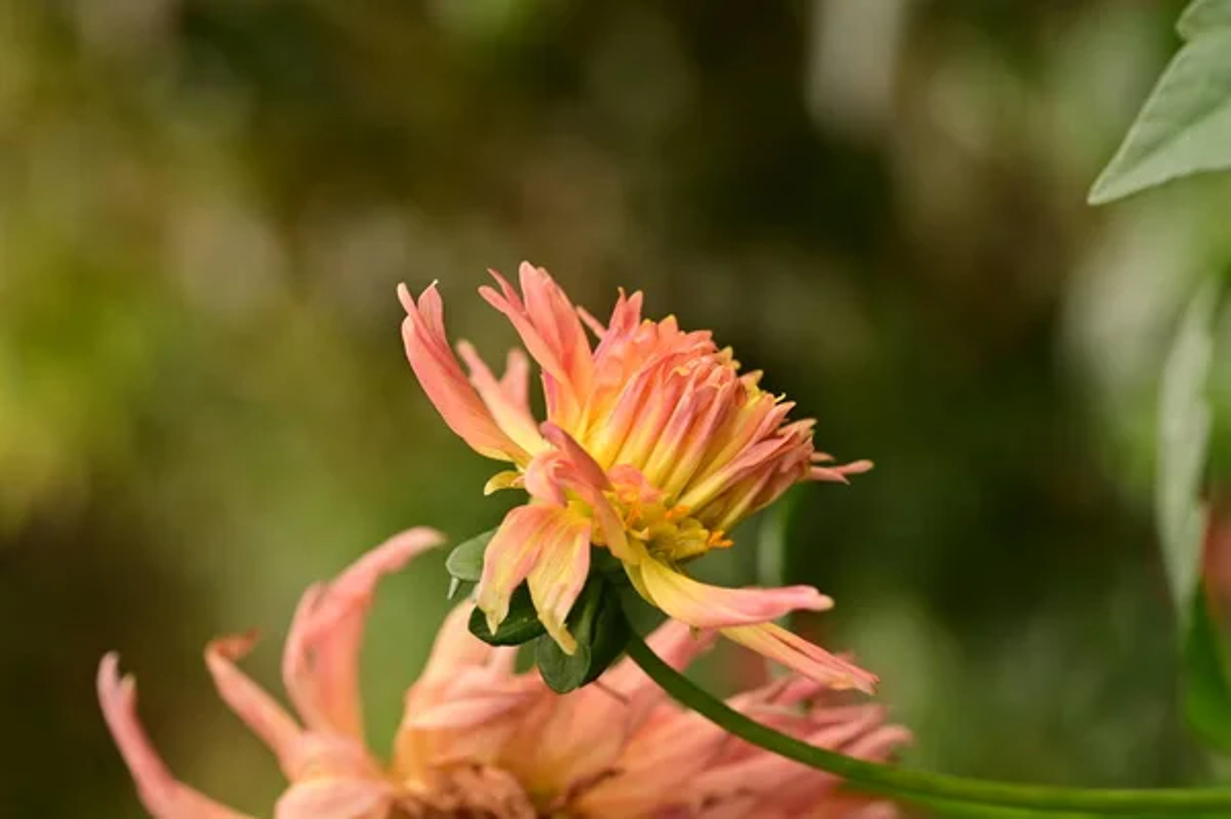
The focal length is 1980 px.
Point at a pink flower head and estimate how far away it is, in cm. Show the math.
Position in the image: (624, 460)
Endpoints: (399, 288), (875, 678)
Size in the image = √((875 − 399)² + (678 − 288)²) = 615 px
Actual size ≈ 9.0 cm
Depth = focal length × actual size / size in the image = 1980 × 9.0 / 615 = 29.0 cm
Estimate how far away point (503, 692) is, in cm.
32.5
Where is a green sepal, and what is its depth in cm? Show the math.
Position in the image: (589, 637)
Endpoints: (552, 690), (616, 592)
Size in the image = √((616 − 552)² + (690 − 592)²) = 117 px
Actual size ≈ 1.7 cm
Depth = focal length × actual size / size in the image = 1980 × 1.7 / 117 = 28.8 cm
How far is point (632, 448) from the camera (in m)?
0.292
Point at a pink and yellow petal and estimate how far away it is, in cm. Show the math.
Position in the image: (341, 635)
Endpoints: (304, 723), (401, 532)
Size in the image = √((401 − 304)² + (723 − 532)²) = 214 px
Actual size ≈ 3.8 cm
Depth = focal length × actual size / size in the image = 1980 × 3.8 / 214 = 35.2 cm
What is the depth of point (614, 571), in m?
0.290
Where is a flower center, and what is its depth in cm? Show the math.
Position in the image: (661, 522)
Endpoints: (612, 483), (706, 551)
Size in the image = √((706 − 612)² + (551 − 483)²) = 116 px
Actual size ≈ 1.7 cm
Depth = focal length × actual size / size in the image = 1980 × 1.7 / 116 = 29.0 cm
